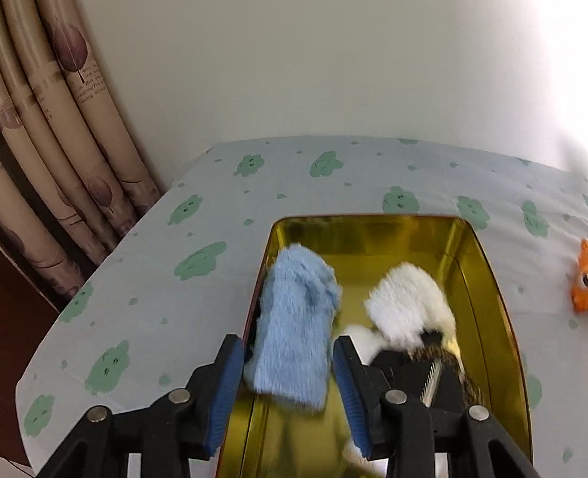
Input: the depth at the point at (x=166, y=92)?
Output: 0.500 m
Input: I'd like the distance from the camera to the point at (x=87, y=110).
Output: 0.480 m
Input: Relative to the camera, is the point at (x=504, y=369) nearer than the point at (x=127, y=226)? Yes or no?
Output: yes
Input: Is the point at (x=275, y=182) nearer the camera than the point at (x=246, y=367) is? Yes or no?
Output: no
